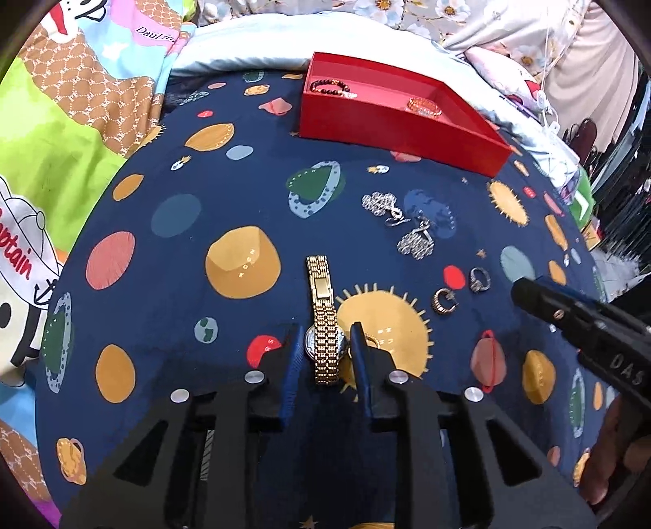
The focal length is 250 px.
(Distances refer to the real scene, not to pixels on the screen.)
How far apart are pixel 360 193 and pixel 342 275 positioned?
75mm

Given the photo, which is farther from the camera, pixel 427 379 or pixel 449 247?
pixel 449 247

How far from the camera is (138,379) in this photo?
98 millimetres

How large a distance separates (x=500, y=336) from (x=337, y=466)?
0.459ft

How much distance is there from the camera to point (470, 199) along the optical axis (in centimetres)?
21.5

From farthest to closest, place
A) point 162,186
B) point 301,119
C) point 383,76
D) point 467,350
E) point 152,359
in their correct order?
point 383,76 → point 301,119 → point 162,186 → point 467,350 → point 152,359

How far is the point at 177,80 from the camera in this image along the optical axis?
0.988 ft

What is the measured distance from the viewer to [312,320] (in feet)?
0.44

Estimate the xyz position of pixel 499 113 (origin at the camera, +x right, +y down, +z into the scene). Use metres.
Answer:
(0.393, -0.342, 0.386)

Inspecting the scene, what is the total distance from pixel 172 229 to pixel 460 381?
213 millimetres

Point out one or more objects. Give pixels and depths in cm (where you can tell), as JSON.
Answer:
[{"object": "small gold hoop", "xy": [444, 301]}, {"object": "gold watch", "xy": [324, 322], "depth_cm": 12.8}]

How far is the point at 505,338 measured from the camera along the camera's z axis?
0.14 metres

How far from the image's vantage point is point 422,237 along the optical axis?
0.18 meters

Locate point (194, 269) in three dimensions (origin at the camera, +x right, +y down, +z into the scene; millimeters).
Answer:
(-79, 3, 137)

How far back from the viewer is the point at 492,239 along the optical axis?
19.3 centimetres

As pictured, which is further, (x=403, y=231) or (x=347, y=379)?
(x=403, y=231)

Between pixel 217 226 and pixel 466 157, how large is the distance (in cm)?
25.5

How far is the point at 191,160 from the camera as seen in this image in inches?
7.40
